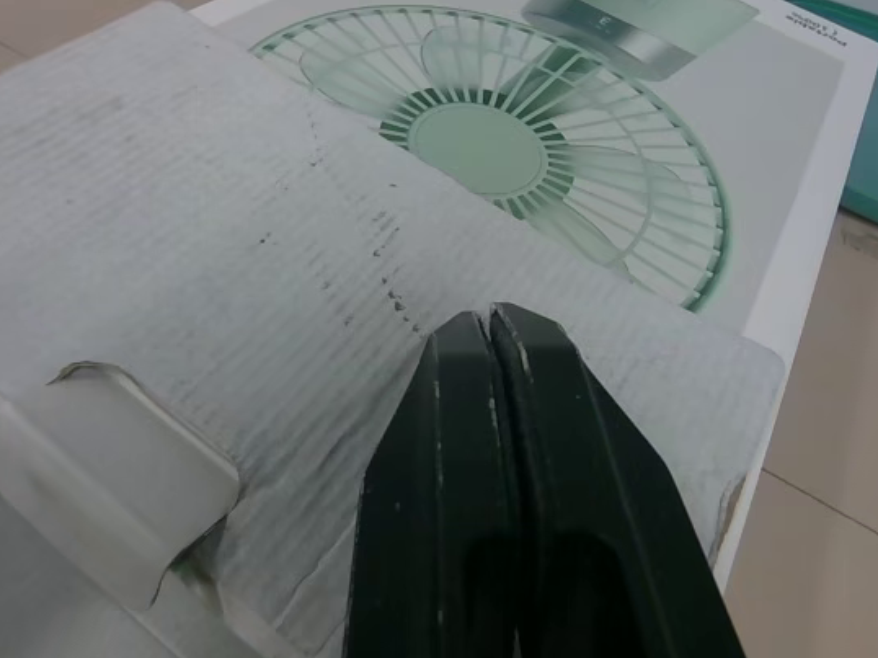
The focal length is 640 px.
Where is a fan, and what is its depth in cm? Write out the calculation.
Pixel: (518, 111)
Edge pixels: (349, 10), (724, 238)
Size in the image = sqrt((724 - 349)**2 + (238 - 10)**2) = 439 px
Physical size ~ 10.5 cm
Depth = focal length * physical size / size in the image = 640 * 10.5 / 439 = 15.3 cm
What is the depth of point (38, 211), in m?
0.105
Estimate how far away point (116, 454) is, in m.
0.083
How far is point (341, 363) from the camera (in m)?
0.098
